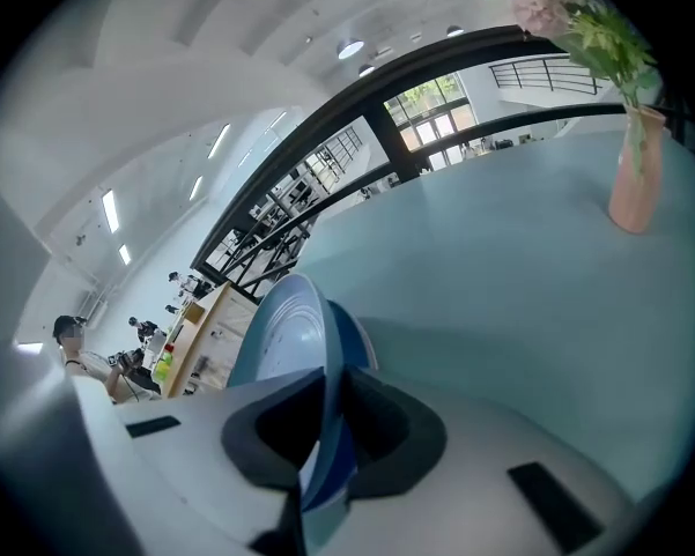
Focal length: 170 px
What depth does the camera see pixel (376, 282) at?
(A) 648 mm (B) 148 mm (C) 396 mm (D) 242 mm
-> (D)
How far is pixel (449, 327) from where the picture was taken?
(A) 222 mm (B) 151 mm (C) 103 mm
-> (B)
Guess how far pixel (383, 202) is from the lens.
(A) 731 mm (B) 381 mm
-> (B)
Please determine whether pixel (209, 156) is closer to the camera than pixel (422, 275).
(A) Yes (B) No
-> (B)
